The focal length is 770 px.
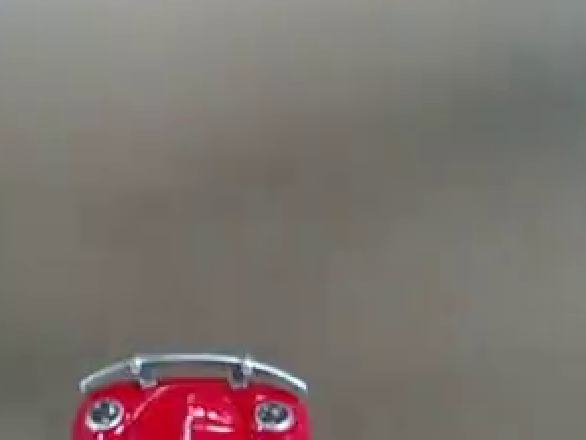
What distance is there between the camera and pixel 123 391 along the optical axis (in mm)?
142

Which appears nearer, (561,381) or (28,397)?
(28,397)

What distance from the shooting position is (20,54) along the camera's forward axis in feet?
1.255

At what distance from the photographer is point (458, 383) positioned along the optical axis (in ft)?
1.392

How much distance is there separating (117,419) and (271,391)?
30mm

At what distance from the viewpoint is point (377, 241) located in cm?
41.2

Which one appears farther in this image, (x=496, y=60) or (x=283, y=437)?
(x=496, y=60)

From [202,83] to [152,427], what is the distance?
0.281 m

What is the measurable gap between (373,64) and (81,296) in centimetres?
19.2

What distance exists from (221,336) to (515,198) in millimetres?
172

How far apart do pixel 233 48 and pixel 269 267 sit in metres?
0.112

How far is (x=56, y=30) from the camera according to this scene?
1.259ft

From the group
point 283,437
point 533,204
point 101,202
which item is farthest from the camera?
point 533,204

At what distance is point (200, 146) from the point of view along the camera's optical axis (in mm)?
397

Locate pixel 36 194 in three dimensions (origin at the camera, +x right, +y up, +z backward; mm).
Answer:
(-132, 13, -389)

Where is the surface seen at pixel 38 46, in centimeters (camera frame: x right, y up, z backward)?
(-12.6, 8.5, -38.3)

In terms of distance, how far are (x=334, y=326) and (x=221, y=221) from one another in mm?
83

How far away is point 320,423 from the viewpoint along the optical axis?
418mm

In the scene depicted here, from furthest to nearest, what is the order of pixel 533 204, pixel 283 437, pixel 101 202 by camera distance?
pixel 533 204
pixel 101 202
pixel 283 437

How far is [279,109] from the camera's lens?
40.0 centimetres

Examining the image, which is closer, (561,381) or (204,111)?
(204,111)

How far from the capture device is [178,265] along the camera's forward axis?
1.314 ft

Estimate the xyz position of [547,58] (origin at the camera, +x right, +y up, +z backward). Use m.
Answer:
(0.129, 0.081, -0.414)
